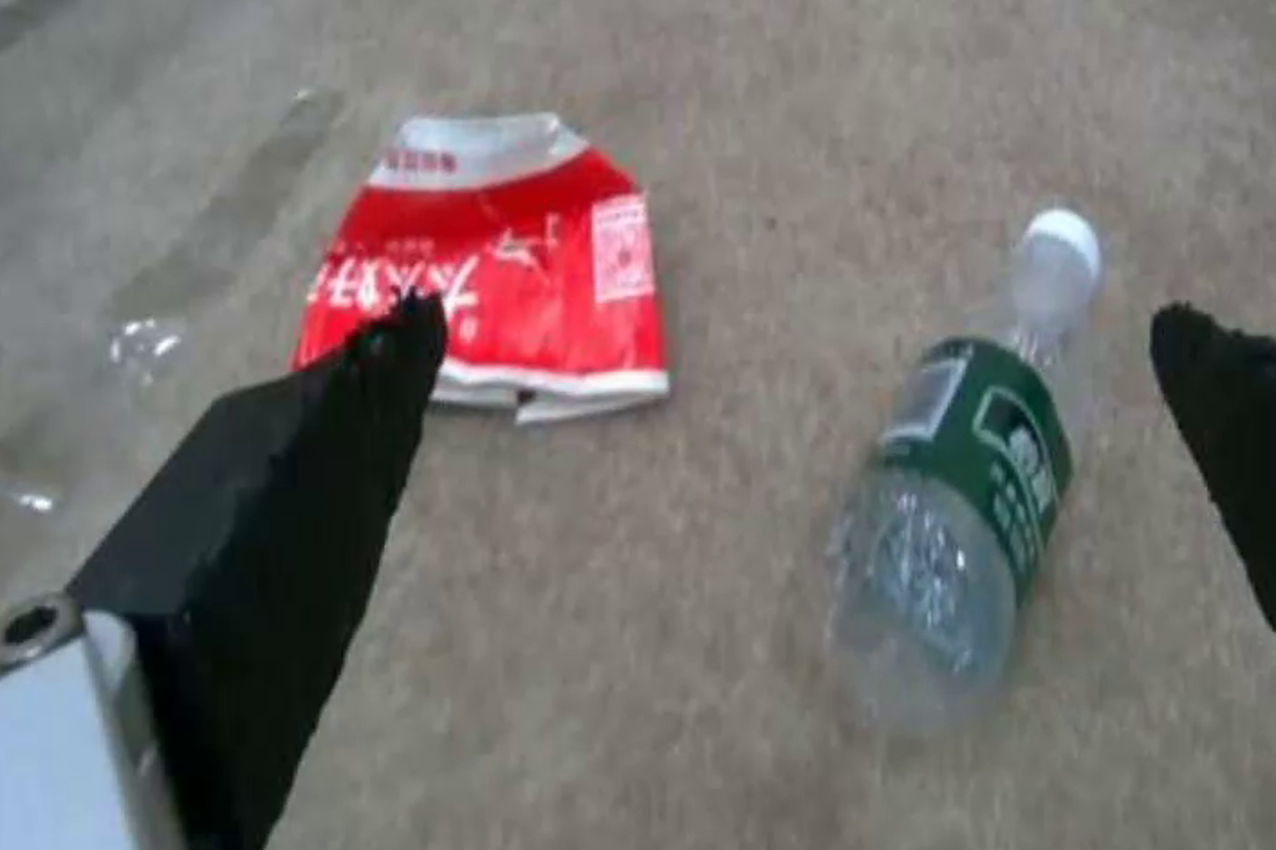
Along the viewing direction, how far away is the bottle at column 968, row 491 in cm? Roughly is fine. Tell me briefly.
25 centimetres, roughly.
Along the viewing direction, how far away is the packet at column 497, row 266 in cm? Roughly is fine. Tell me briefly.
37 centimetres, roughly.
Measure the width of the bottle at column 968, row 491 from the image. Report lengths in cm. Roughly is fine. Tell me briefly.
roughly 6 centimetres
